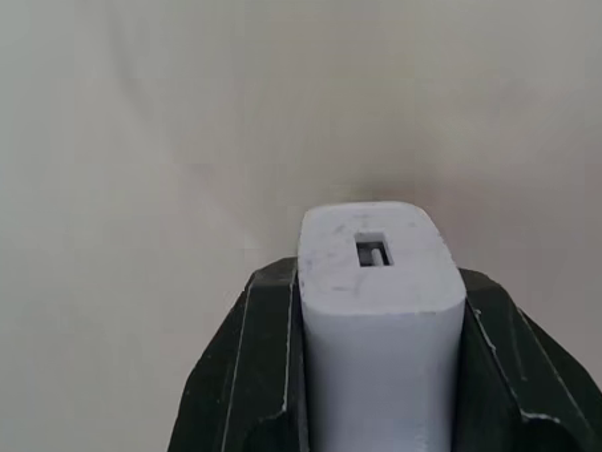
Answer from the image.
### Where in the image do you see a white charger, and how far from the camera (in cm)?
<382, 322>, 7 cm

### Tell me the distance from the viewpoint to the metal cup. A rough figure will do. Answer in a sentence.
This photo doesn't show any metal cup.

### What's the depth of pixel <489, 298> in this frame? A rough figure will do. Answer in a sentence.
In camera coordinates, pixel <489, 298> has a depth of 7 cm.

